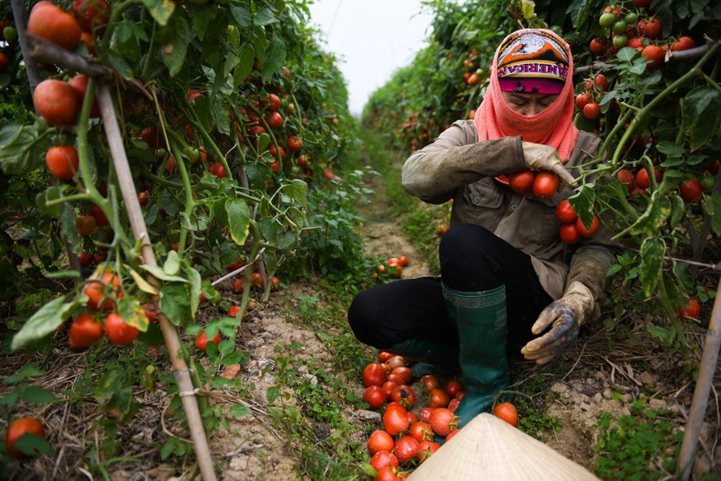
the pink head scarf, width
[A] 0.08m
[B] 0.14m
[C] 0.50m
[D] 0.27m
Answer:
[D]
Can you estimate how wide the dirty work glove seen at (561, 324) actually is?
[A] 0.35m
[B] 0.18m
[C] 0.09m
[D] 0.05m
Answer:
[C]
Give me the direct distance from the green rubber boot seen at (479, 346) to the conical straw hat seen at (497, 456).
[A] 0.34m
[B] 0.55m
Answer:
[A]
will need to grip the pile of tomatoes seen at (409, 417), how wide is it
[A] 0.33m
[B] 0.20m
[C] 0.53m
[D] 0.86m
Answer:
[A]
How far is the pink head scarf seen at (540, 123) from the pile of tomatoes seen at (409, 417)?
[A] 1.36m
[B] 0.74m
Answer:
[B]
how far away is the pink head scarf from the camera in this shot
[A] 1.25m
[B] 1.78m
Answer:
[A]
